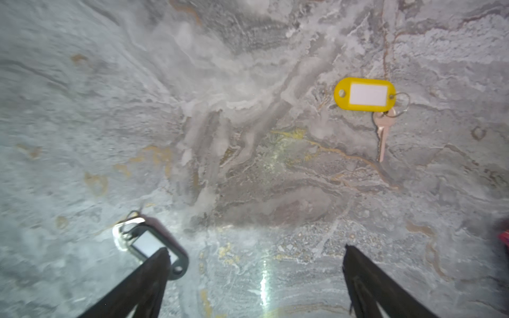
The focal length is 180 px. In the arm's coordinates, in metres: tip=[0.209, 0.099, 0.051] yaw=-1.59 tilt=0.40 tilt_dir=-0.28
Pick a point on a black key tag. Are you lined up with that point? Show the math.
Black key tag: pixel (146, 242)
Spot straight below the gripper: (248, 220)
Gap right in the image ~ -0.074 m
Gap up in the image ~ -0.010 m
Image right, in the arm's axes = (cos(yaw), sin(yaw)) = (cos(-1.59), sin(-1.59)) = (-0.019, -1.000)
Image up, in the arm's axes = (-sin(yaw), cos(yaw)) = (1.000, -0.019)
Move = gap right * image right + gap up * image up = -0.074 * (-0.019, -1.000) + (-0.010) * (1.000, -0.019) = (-0.009, 0.074) m
Goal = tip + move = (0.209, 0.099) + (-0.009, 0.074) = (0.200, 0.173) m
Length of the move = sqrt((-0.009)**2 + 0.074**2) = 0.075 m
Lined up (within 0.02 m)? 0.075 >= 0.02, so no
